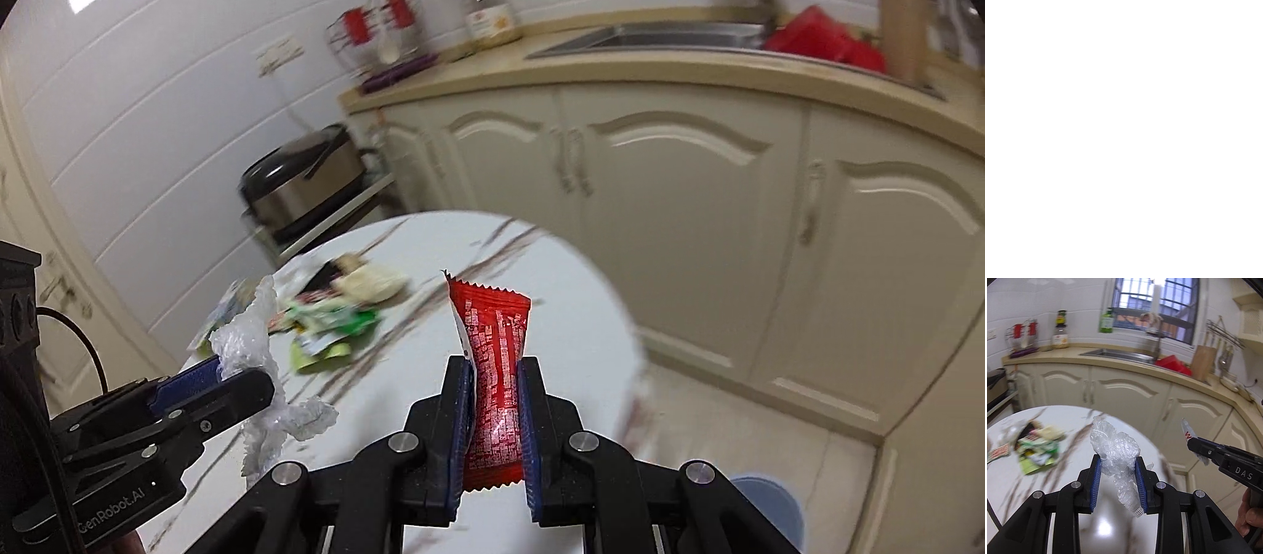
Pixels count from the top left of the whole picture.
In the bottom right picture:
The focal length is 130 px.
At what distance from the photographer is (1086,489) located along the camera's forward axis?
70 mm

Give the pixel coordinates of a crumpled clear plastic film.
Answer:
[1116,445]

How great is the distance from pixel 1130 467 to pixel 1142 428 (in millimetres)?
806

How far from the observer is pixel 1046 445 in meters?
0.30

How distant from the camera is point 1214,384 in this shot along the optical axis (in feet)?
2.75

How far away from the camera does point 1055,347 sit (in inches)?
41.43

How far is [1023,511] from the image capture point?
42mm

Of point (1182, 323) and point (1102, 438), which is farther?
point (1182, 323)

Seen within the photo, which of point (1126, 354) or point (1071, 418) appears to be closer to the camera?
point (1071, 418)

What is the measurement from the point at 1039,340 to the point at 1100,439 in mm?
1389

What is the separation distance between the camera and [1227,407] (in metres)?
0.69

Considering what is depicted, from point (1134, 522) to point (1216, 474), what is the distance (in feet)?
2.36

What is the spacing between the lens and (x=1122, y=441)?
0.12m

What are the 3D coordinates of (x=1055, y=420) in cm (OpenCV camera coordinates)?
(-23.8, 1.1, 41.9)

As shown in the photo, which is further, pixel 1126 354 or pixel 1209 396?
pixel 1126 354

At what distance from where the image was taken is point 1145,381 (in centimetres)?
73.4

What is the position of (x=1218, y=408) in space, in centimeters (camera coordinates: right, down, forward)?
(60.2, -6.1, 71.8)

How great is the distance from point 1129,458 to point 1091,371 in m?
0.73
